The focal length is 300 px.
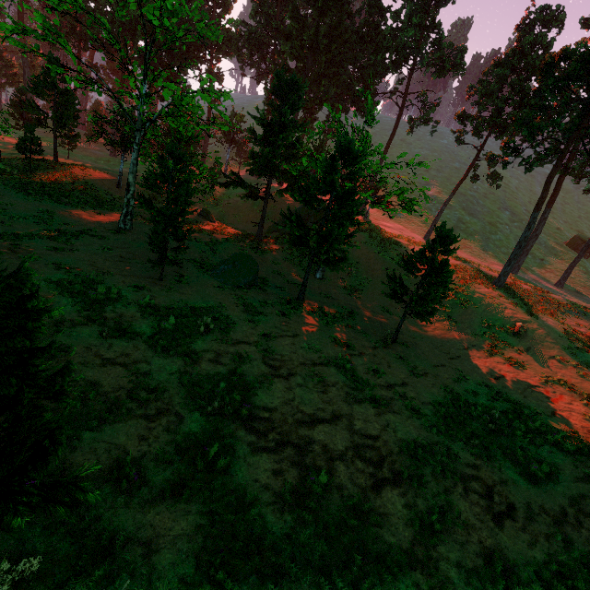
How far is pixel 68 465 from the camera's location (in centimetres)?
547

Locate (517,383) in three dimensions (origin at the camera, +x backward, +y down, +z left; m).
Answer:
(-13.89, 4.15, -10.48)

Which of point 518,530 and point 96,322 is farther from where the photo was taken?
point 96,322

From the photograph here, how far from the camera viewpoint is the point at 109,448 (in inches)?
236

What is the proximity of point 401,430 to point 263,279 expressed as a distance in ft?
39.3

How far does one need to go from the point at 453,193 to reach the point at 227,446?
39.0 metres

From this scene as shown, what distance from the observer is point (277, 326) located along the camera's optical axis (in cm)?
1321

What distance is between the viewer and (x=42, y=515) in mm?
4664

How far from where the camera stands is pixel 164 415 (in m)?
7.12

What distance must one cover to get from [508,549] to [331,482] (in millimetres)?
4076

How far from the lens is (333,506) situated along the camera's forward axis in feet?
20.0

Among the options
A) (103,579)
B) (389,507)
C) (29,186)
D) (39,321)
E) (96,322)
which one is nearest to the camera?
(39,321)

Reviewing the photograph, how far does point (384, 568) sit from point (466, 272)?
2458cm

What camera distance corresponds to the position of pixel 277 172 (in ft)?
75.7

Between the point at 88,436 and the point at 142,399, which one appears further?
the point at 142,399

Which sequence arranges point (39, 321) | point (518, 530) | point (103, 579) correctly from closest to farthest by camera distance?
point (39, 321), point (103, 579), point (518, 530)

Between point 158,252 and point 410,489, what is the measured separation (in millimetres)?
13167

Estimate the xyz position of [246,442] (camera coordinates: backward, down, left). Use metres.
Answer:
(-7.04, 3.51, 1.16)

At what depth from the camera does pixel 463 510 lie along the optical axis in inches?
273

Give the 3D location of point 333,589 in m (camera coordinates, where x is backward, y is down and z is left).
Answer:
(-4.73, 4.72, -0.61)

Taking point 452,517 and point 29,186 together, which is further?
point 29,186

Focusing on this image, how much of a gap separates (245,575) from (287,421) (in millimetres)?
3559

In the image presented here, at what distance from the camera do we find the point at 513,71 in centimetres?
3136
